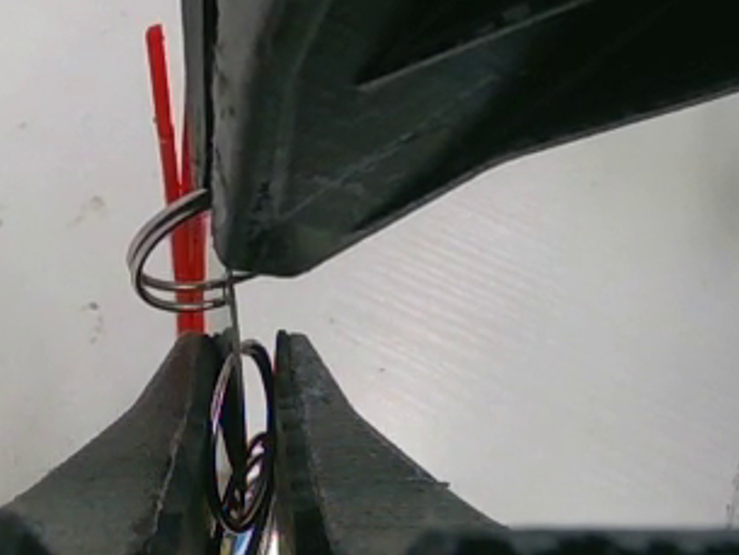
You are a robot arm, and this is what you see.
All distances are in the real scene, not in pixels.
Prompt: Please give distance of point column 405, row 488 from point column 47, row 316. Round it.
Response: about 25 cm

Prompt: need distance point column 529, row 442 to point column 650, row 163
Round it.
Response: about 13 cm

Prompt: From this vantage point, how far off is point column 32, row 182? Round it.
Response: about 33 cm

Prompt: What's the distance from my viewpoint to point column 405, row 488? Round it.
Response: about 9 cm

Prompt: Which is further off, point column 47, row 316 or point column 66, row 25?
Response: point column 66, row 25

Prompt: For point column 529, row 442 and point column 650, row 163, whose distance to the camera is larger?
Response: point column 650, row 163

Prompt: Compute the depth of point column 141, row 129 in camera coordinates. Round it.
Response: about 35 cm

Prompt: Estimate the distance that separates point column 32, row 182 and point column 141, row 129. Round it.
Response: about 5 cm

